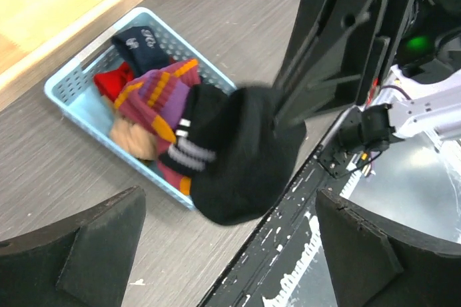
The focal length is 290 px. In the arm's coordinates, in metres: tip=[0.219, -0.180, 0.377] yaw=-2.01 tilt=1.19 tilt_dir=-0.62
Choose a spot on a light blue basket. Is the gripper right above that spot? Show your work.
Light blue basket: pixel (70, 90)
Where the gripper would land: (197, 203)
Gap right in the picture ≈ -0.129 m
Gap up in the picture ≈ 0.190 m
Picture right, in the arm's axes = (cos(yaw), sin(yaw)) = (cos(-2.01), sin(-2.01)) = (-0.425, -0.905)
Picture up, in the arm's axes = (-sin(yaw), cos(yaw)) = (0.905, -0.425)
Move = gap right · picture right + gap up · picture up = -0.129 · (-0.425, -0.905) + 0.190 · (0.905, -0.425) = (0.227, 0.036) m
Target = tip + move = (0.219, -0.180) + (0.227, 0.036) = (0.446, -0.144) m
Distance to move = √(0.227² + 0.036²) = 0.230 m
Lined up (within 0.02 m)? 0.230 ≥ 0.02, so no
